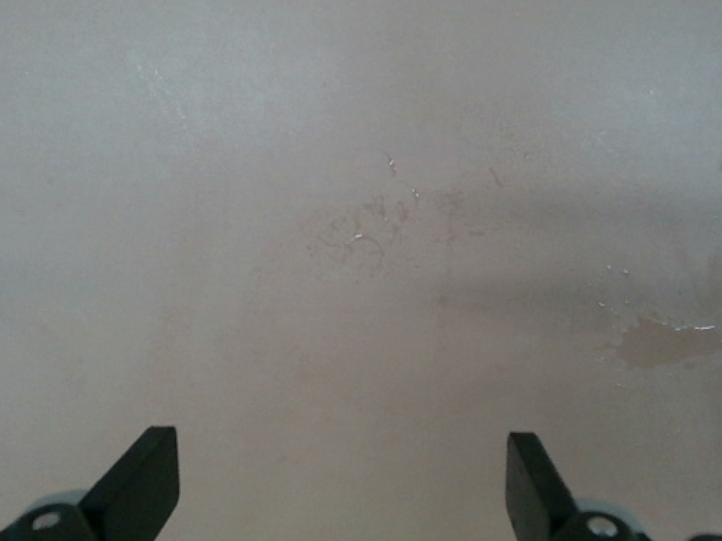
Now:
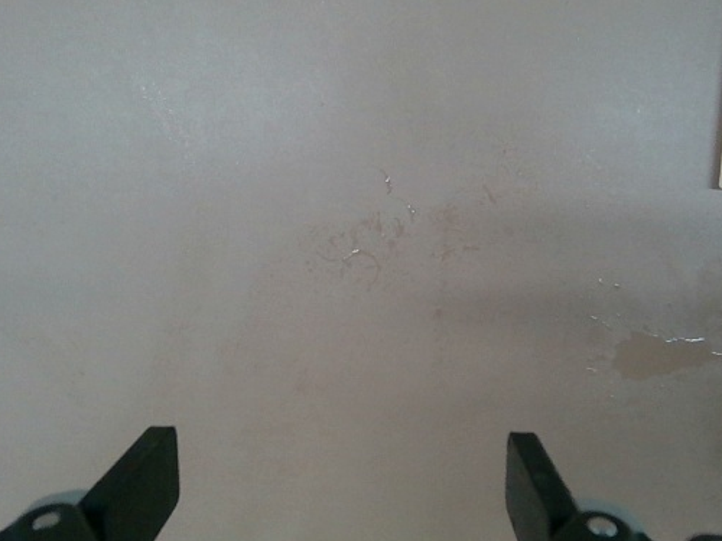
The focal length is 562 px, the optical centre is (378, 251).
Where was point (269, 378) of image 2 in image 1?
[270, 365]
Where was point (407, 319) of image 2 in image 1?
[411, 306]
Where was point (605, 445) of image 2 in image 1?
[611, 433]
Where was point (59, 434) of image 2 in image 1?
[58, 421]
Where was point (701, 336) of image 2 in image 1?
[711, 324]
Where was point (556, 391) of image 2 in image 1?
[562, 379]
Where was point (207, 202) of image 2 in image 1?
[205, 185]
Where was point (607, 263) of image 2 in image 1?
[616, 249]
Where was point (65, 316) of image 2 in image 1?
[62, 302]
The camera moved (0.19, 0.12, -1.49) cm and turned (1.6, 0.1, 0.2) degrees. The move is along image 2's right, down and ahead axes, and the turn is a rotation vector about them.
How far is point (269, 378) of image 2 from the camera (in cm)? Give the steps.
In image 1: (270, 365)
Lens distortion: small
Without the rotation = (270, 365) rotated by (-1.6, -0.1, -0.2) degrees = (269, 382)
Shift in y = 382 - 378 = 4 px, too small to triangulate
Estimated depth: about 63.2 cm
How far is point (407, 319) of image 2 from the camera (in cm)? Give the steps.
In image 1: (411, 306)
Lens distortion: small
Without the rotation = (411, 306) rotated by (-1.6, -0.1, -0.2) degrees = (410, 322)
Shift in x = 410 - 407 = 3 px, too small to triangulate
Estimated depth: about 61.9 cm
